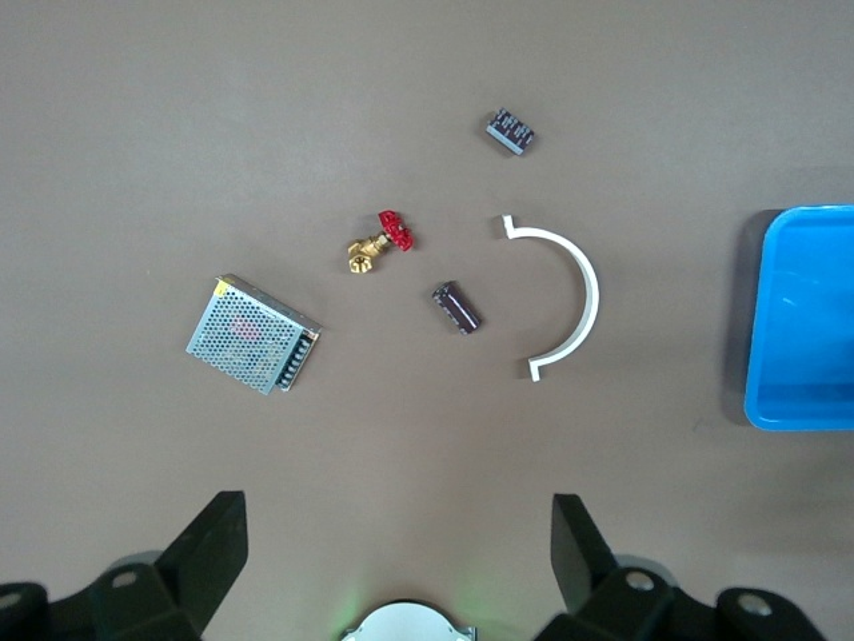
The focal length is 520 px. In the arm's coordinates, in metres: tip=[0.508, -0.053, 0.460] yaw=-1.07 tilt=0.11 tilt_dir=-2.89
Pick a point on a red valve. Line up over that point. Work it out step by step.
Red valve: at (392, 226)
Where the gripper would land: (433, 302)
Error right in the image ≈ -0.040 m
Error up in the image ≈ 0.091 m
Image right, in the arm's axes = (cos(yaw), sin(yaw)) = (cos(-1.07), sin(-1.07)) = (0.480, -0.877)
Image up, in the arm's axes = (-sin(yaw), cos(yaw)) = (0.877, 0.480)
Move = error right × image right + error up × image up = -0.040 × (0.480, -0.877) + 0.091 × (0.877, 0.480) = (0.061, 0.079) m
Target = tip + move = (0.508, -0.053) + (0.061, 0.079) = (0.569, 0.026) m
Distance to move = √(0.061² + 0.079²) = 0.100 m
Lined up before moving (within 0.02 m)? 0.100 ≥ 0.02, so no
